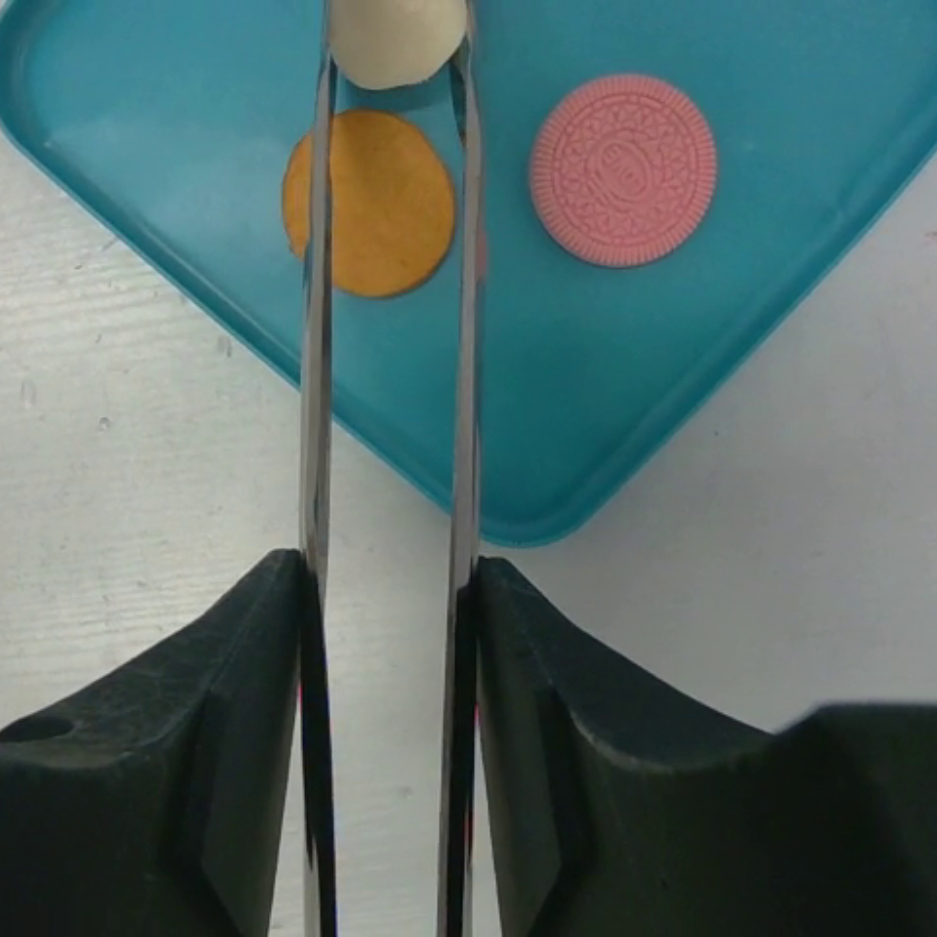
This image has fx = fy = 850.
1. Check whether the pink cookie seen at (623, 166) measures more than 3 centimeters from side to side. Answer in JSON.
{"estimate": true}
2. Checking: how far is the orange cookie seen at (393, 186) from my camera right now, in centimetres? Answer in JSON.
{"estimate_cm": 20.1}
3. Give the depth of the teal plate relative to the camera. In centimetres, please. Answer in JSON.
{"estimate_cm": 20.6}
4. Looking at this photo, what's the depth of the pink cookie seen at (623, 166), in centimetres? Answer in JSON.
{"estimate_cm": 20.3}
